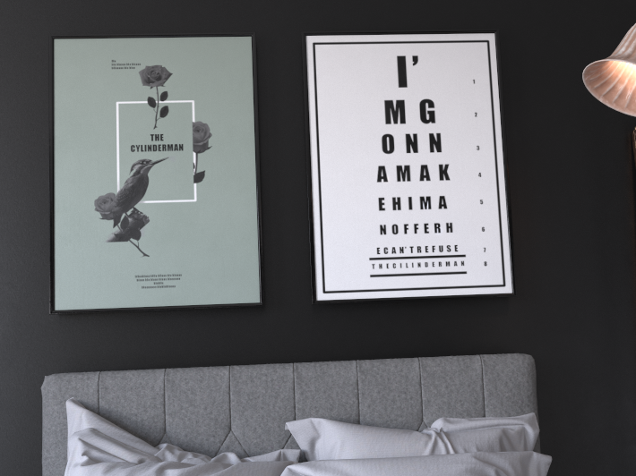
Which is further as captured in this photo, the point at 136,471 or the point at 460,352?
the point at 460,352

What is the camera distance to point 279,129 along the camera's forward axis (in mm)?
3163

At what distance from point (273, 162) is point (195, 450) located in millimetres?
1135

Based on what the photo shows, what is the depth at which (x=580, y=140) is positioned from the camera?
10.5 feet

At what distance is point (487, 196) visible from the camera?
3.10 m

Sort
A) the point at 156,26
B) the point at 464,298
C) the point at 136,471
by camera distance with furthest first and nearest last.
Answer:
the point at 156,26, the point at 464,298, the point at 136,471

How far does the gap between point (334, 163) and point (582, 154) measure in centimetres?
101

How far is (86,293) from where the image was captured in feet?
9.78

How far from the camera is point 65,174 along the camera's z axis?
120 inches

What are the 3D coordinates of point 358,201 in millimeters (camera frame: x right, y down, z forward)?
(158, -139, 3075)

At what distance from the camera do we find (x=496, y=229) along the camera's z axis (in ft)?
10.1

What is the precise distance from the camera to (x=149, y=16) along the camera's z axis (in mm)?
3219

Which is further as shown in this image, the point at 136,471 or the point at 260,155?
the point at 260,155

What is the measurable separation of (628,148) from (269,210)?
4.84 feet

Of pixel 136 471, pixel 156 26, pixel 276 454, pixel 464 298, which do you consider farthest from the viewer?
pixel 156 26

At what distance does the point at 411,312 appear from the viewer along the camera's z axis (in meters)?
3.06

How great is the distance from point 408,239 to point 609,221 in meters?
0.82

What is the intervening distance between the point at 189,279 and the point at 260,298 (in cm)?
27

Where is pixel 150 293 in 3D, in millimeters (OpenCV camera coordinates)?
(-624, 207, 2990)

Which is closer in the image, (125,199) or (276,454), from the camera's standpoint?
(276,454)

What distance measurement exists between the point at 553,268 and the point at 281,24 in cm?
146

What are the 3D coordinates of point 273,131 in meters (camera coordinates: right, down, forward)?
(-0.17, -0.42, 3.16)

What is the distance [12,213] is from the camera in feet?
10.1
